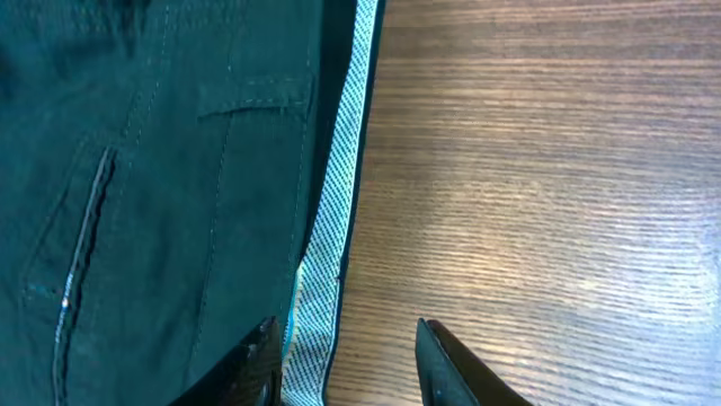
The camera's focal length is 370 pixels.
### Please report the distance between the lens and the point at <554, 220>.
Approximately 5.4 inches.

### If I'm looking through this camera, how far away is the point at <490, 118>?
Approximately 5.7 inches.

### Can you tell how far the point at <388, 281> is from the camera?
Approximately 5.9 inches.

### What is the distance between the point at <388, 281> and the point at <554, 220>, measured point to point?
Approximately 2.7 inches.

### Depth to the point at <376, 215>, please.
Approximately 6.0 inches.

